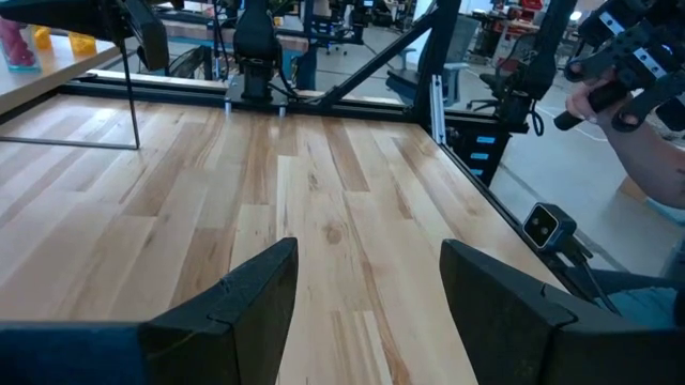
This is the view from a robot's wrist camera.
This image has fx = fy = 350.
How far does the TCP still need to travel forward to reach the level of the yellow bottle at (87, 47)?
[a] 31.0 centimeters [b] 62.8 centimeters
a
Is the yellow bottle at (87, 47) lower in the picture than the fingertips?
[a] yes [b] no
b
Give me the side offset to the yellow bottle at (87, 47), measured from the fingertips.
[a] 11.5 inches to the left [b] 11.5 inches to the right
a
